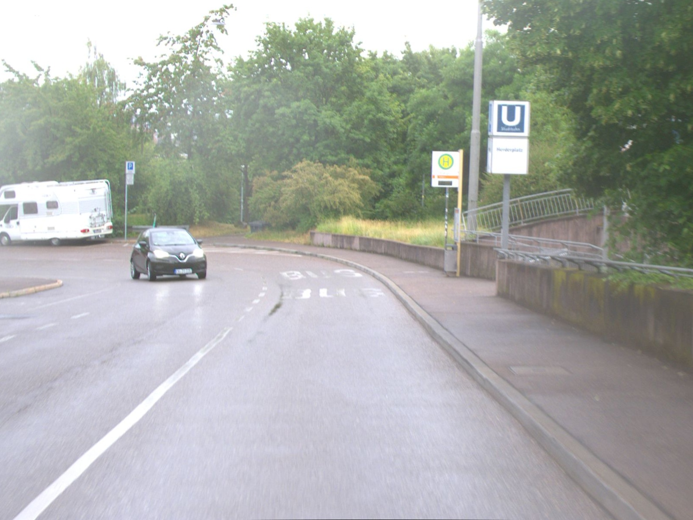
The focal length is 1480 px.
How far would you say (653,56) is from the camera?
58.8ft

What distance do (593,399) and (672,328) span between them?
2.89 m

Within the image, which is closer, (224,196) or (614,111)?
(614,111)

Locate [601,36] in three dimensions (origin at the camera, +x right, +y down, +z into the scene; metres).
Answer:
(3.00, -2.62, 17.40)

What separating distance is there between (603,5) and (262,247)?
4500cm

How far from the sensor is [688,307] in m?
14.7

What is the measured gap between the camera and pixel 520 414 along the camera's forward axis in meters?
12.1

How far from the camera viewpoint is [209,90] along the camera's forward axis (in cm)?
7387

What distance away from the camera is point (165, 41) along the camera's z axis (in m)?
75.8

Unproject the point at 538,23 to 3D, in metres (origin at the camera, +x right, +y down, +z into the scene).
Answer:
(2.25, -2.76, 17.38)

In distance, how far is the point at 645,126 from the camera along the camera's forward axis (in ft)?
58.8

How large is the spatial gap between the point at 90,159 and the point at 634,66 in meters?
59.1

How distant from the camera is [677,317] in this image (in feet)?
49.7

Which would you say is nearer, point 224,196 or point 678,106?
point 678,106

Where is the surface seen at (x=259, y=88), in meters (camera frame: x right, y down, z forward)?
(-4.03, -7.91, 69.08)

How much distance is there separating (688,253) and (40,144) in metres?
60.6

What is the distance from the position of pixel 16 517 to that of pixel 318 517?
1.68 m

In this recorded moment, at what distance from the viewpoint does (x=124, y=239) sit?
2789 inches

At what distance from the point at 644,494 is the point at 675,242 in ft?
35.4

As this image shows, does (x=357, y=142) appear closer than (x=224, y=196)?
Yes

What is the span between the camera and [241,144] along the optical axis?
2756 inches

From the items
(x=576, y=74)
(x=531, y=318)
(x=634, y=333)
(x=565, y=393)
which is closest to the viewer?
(x=565, y=393)

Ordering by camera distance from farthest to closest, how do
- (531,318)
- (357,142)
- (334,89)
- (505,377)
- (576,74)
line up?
(334,89) > (357,142) > (531,318) > (576,74) > (505,377)
